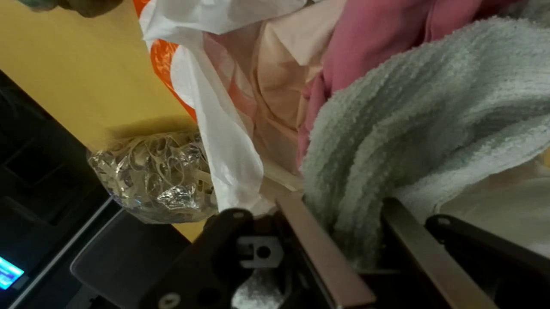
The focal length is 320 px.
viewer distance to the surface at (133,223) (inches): 28
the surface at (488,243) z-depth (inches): 4
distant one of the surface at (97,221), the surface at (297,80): surface at (97,221)
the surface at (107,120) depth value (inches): 20
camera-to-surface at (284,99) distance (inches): 11
